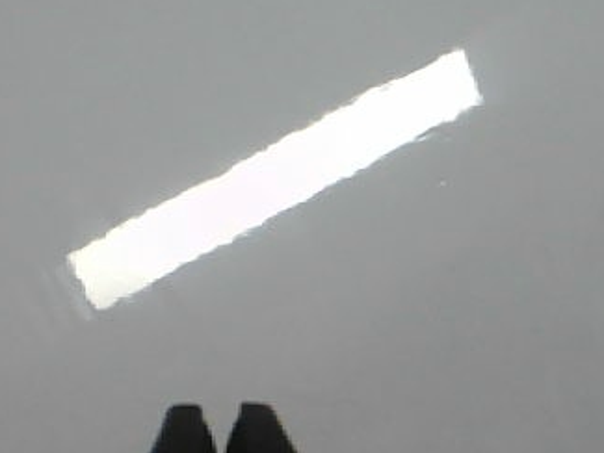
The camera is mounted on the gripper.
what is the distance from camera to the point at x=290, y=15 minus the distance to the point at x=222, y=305 Just about 7 centimeters.
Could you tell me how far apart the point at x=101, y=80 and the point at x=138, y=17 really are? ~4 centimeters
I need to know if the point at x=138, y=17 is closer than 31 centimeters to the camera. Nope.
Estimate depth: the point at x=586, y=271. 39 centimeters from the camera.
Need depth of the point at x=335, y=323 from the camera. Around 38 centimeters.
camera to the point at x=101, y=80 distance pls Estimated at 41 centimeters.
